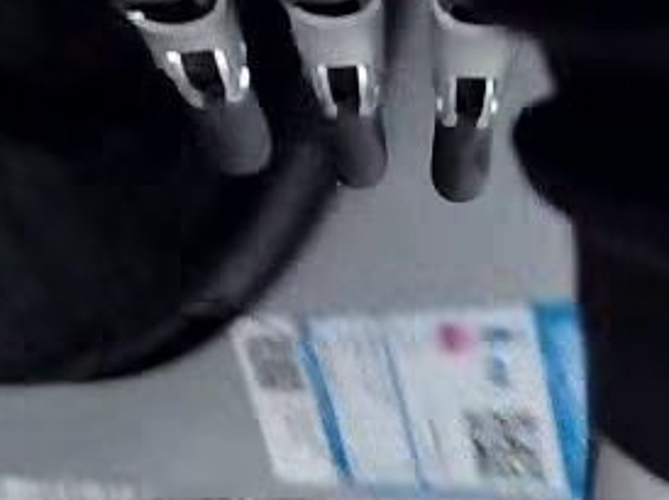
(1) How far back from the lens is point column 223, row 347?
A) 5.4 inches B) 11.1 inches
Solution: B
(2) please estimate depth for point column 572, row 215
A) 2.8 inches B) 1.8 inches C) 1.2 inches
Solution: A
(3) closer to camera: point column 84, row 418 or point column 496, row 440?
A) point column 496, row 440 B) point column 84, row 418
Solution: A
